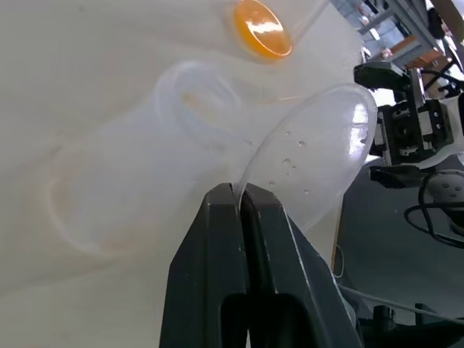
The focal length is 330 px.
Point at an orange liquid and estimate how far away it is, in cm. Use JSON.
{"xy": [260, 27], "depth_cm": 41.0}
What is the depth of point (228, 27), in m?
0.39
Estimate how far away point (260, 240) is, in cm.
6.7
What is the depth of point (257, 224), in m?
0.07
